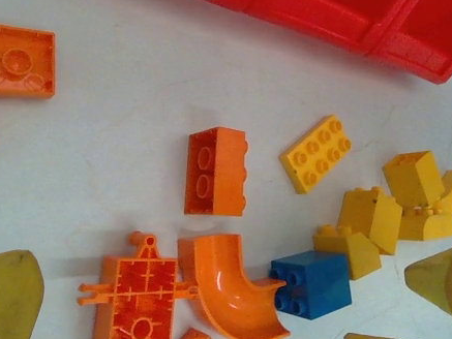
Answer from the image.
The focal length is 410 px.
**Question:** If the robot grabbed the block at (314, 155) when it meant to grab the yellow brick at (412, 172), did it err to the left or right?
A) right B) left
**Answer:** B

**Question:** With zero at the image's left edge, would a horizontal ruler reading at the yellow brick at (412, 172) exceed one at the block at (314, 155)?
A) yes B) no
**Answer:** A

